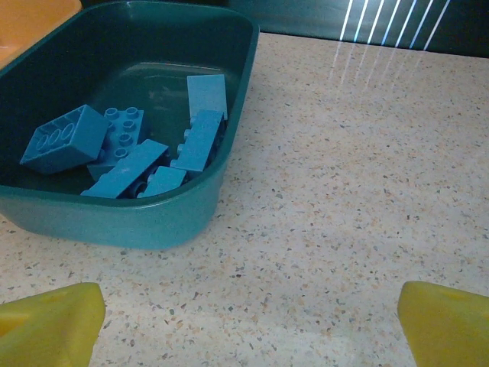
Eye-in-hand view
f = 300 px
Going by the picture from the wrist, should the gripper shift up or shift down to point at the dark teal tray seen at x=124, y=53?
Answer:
up
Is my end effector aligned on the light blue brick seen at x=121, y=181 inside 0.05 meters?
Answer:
nope
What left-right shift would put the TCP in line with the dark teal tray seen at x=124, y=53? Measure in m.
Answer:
left: 0.129
